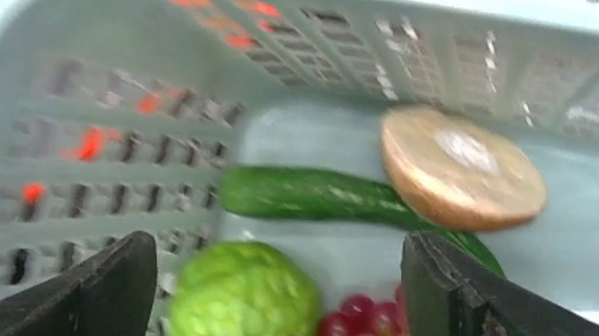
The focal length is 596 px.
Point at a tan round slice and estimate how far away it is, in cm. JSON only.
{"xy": [462, 168], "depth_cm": 24.0}
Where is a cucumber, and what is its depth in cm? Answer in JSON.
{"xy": [319, 196], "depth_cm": 28.6}
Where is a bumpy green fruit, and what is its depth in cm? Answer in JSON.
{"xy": [243, 315], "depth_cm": 25.7}
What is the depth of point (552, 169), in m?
0.281
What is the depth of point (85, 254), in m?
0.223
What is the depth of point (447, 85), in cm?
21.8
